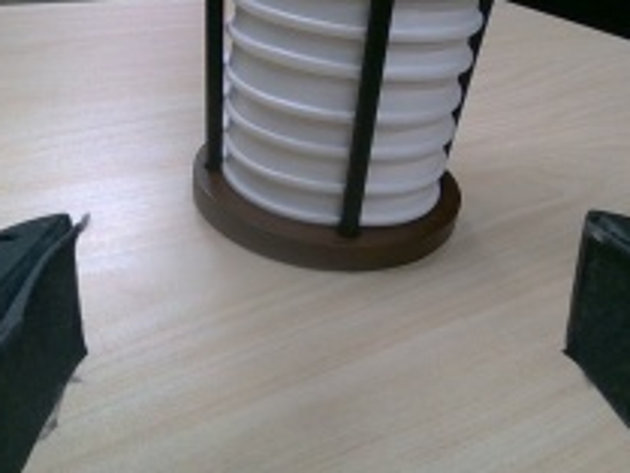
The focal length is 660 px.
Q1. Give the depth of pixel (272, 350) relative to the camera.
A1. 19.2 centimeters

Q2. is the camera less than 30 centimeters away from pixel (483, 447)
A2. yes

Q3. Depth to pixel (402, 230), please.
A3. 23.7 centimeters

Q4. Does pixel (504, 206) lie beyond 20 centimeters of the camera?
A4. yes

Q5. Please give distance of pixel (384, 197) from pixel (471, 248).
A5. 4.8 centimeters

Q6. Tell me the distance between pixel (272, 350) and pixel (483, 447).
A6. 6.2 centimeters

